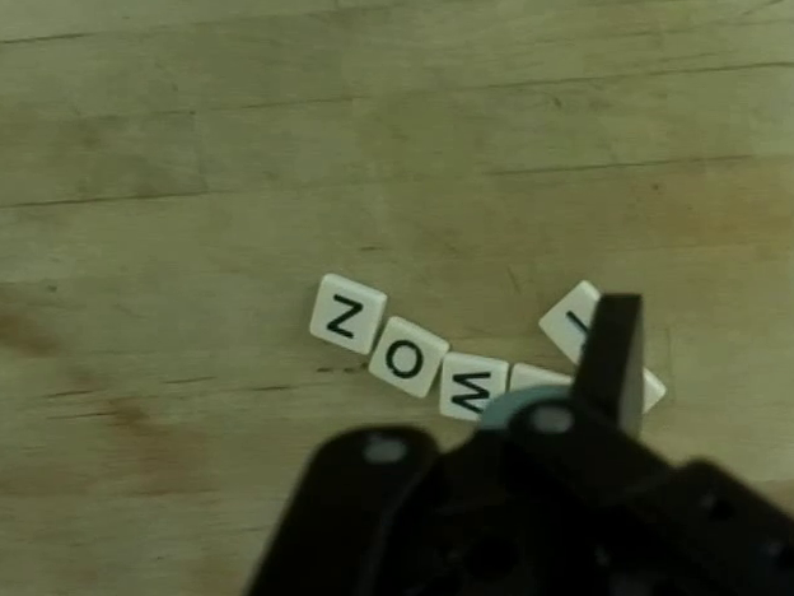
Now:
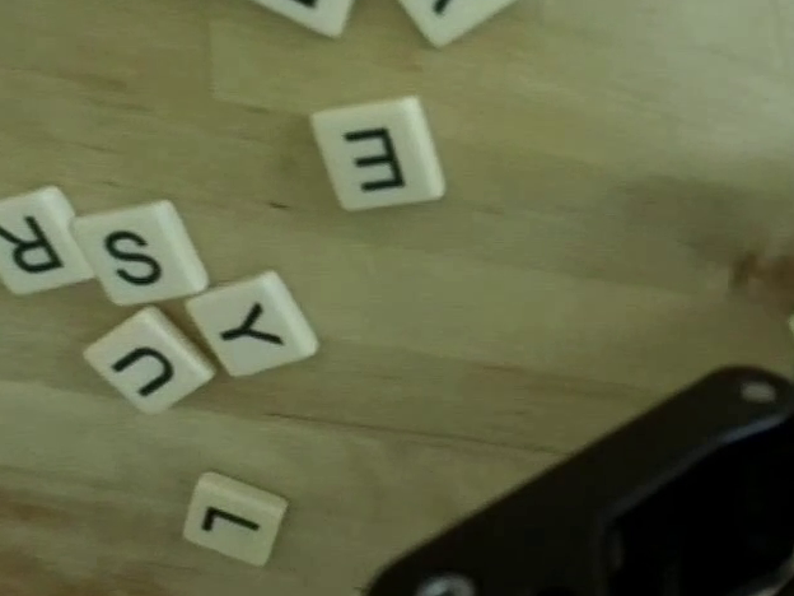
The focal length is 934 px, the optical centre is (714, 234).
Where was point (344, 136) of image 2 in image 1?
hidden
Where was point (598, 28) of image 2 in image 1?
[709, 403]
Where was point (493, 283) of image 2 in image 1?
hidden
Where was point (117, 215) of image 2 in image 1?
hidden
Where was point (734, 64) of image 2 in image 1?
[792, 407]
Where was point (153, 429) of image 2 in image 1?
out of view
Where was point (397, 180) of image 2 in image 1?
hidden
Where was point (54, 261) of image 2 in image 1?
out of view
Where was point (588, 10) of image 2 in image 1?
[701, 394]
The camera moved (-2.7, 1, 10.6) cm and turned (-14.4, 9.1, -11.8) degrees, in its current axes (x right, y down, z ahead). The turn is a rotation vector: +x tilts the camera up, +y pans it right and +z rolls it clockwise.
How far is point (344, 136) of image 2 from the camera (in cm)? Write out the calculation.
In image 1: hidden, so can't triangulate
Depth by eye ≈ 16.3 cm
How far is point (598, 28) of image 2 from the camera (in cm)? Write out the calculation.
In image 1: (709, 403)
Lens distortion: small
With the camera's turn undone = (709, 403) rotated by (14.4, -9.1, 11.8) degrees = (550, 148)
Shift in y = 148 - 28 = 120 px
Pixels from centre = 148 - 234 = -86 px
Depth = (focal length · move down - pixels from centre · move ahead) / shift = (934 · 1 - (-86) · 10.6) / 120 = (934 - (-911.6)) / 120 = 1845.6 / 120 = 15.4 cm
